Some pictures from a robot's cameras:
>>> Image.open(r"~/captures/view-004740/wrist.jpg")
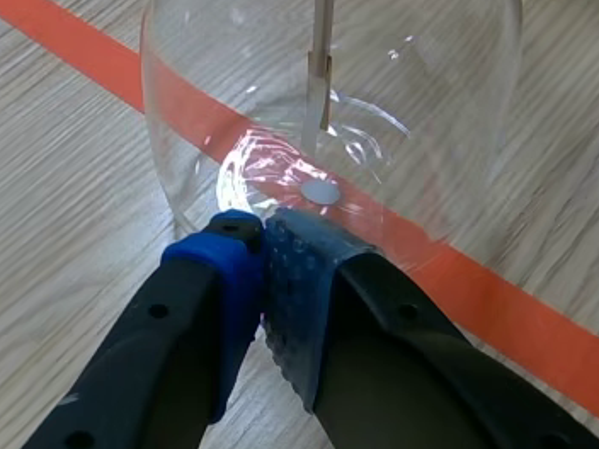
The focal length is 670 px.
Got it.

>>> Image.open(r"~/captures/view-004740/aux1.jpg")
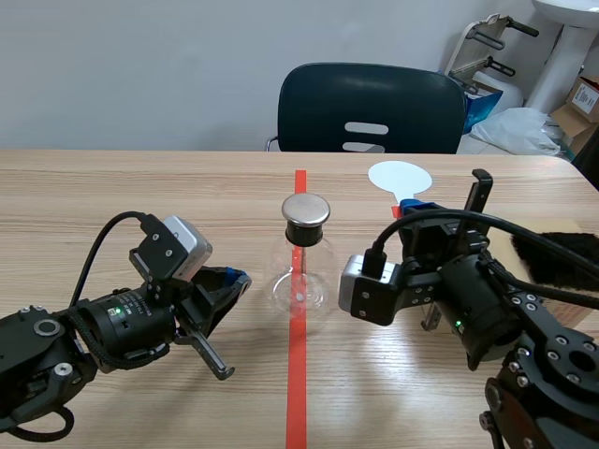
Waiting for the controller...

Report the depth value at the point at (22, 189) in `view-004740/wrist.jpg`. 8.0 inches
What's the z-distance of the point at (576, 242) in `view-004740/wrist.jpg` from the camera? 7.6 inches
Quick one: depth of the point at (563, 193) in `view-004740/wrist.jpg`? 8.0 inches
